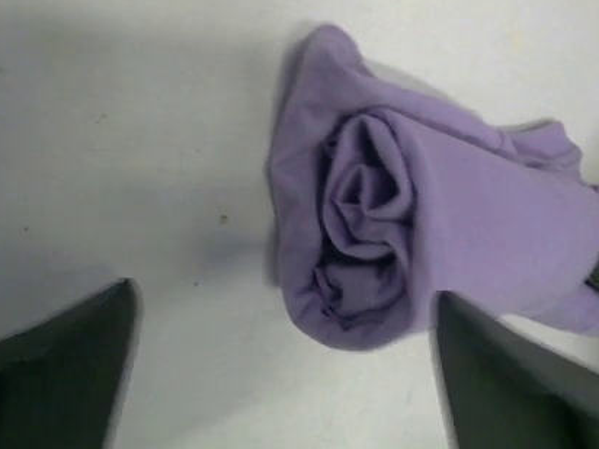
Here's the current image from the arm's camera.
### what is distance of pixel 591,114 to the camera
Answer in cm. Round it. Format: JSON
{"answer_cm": 37}

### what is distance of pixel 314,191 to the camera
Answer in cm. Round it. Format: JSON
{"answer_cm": 19}

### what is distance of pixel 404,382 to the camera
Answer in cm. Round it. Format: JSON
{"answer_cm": 30}

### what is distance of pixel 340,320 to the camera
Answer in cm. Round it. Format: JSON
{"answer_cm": 19}

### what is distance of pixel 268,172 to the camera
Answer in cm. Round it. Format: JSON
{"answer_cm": 19}

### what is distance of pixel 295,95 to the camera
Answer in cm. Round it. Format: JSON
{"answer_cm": 19}

